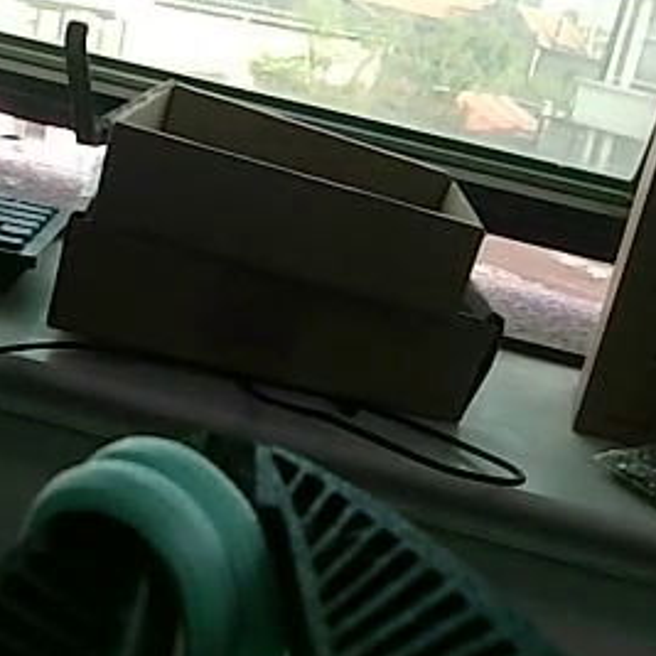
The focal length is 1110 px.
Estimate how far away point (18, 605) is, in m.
0.101
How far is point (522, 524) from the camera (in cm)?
46.9
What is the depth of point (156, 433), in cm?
47.7
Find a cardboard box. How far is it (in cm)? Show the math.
Position in the image: (229, 180)
Endpoints: (109, 145), (475, 251)
Span in the image = √((475 - 109)² + (251 - 145)²) = 381 px
True span ≈ 15.9 cm
Distance = focal length × true span / span in the image = 1110 × 15.9 / 381 = 46.3 cm
